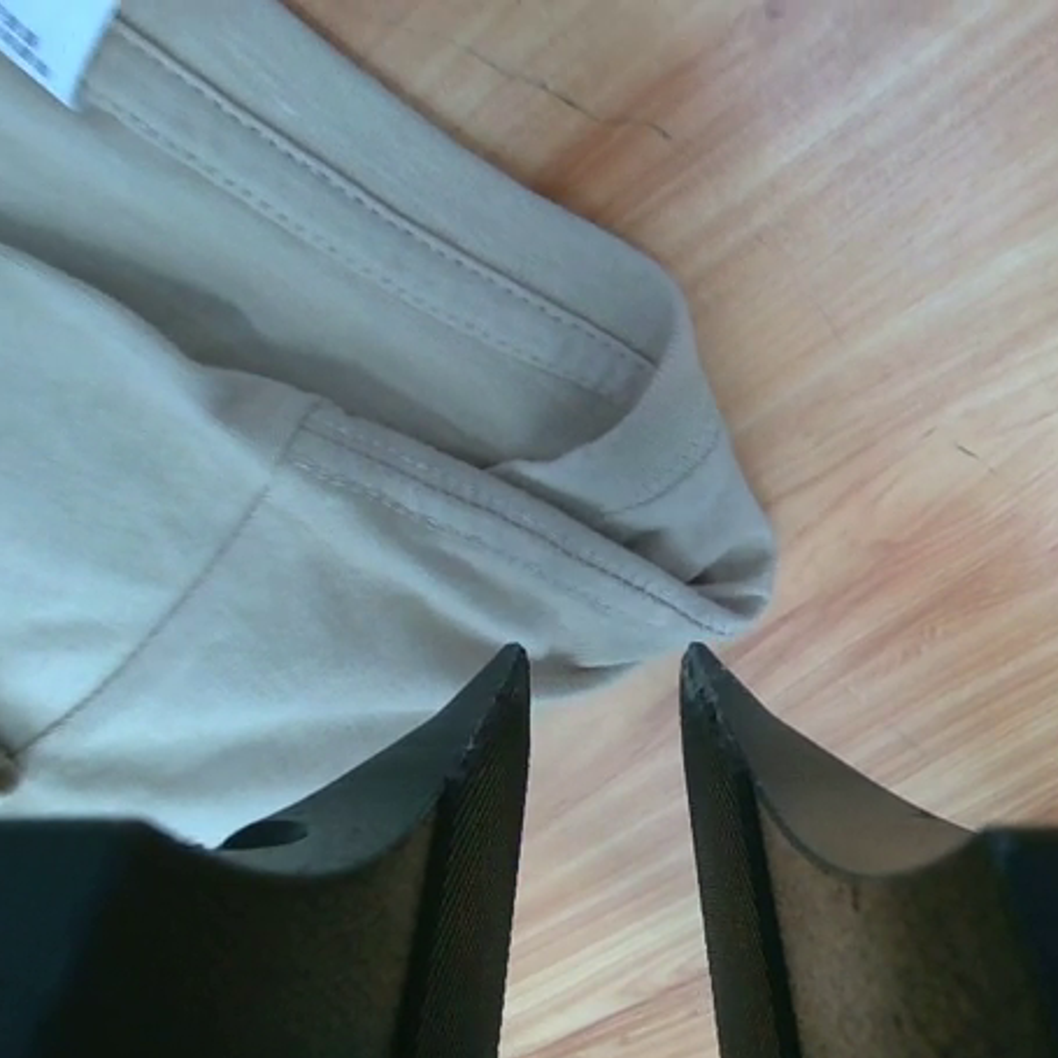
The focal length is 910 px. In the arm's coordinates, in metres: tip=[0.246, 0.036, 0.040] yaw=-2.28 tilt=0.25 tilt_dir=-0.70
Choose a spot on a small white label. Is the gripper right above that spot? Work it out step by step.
Small white label: at (52, 36)
Where the gripper would land: (607, 605)
Gap right in the picture ≈ -0.072 m
Gap up in the picture ≈ 0.091 m
Picture right, in the arm's axes = (cos(yaw), sin(yaw)) = (cos(-2.28), sin(-2.28)) = (-0.651, -0.759)
Picture up, in the arm's axes = (-sin(yaw), cos(yaw)) = (0.759, -0.651)
Move = gap right × picture right + gap up × picture up = -0.072 × (-0.651, -0.759) + 0.091 × (0.759, -0.651) = (0.116, -0.005) m
Goal = tip + move = (0.246, 0.036) + (0.116, -0.005) = (0.362, 0.031) m
Distance to move = √(0.116² + (-0.005)²) = 0.116 m
Lined up (within 0.02 m)? 0.116 ≥ 0.02, so no
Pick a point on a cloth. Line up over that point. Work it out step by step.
Cloth: at (280, 417)
Where the gripper would land: (607, 605)
Gap right in the picture ≈ -0.052 m
Gap up in the picture ≈ 0.037 m
Picture right, in the arm's axes = (cos(yaw), sin(yaw)) = (cos(-2.28), sin(-2.28)) = (-0.651, -0.759)
Picture up, in the arm's axes = (-sin(yaw), cos(yaw)) = (0.759, -0.651)
Move = gap right × picture right + gap up × picture up = -0.052 × (-0.651, -0.759) + 0.037 × (0.759, -0.651) = (0.062, 0.015) m
Goal = tip + move = (0.246, 0.036) + (0.062, 0.015) = (0.308, 0.051) m
Distance to move = √(0.062² + 0.015²) = 0.064 m
Already lined up (within 0.02 m)? 0.064 ≥ 0.02, so no
